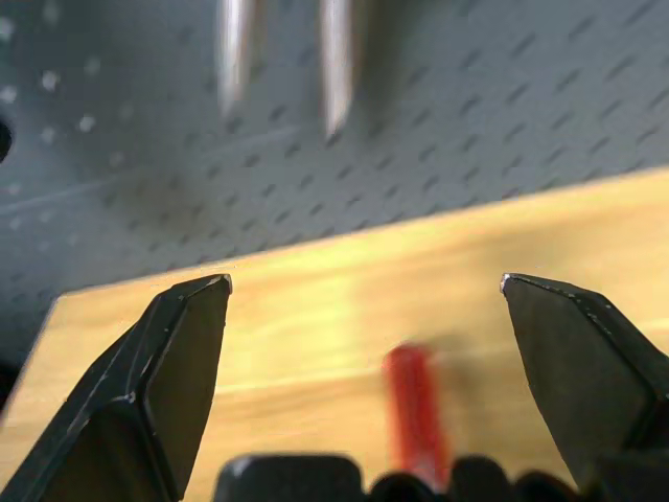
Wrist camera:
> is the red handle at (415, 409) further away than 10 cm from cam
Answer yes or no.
yes
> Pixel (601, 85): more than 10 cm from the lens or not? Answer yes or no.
yes
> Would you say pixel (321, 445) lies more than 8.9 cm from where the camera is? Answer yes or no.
yes
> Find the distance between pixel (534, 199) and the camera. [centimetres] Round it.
26 cm
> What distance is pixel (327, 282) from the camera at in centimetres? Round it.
28 cm
